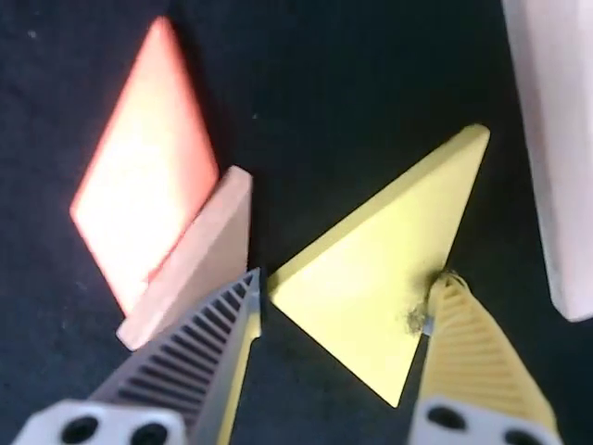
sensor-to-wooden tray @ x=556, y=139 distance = 9.5 centimeters
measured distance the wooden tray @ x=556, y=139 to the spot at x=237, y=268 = 8.0 centimeters
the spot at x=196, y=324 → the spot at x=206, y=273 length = 1.2 centimeters
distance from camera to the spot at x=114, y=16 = 8.1 centimeters
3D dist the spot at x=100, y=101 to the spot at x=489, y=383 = 9.7 centimeters
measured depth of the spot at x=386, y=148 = 9.7 centimeters
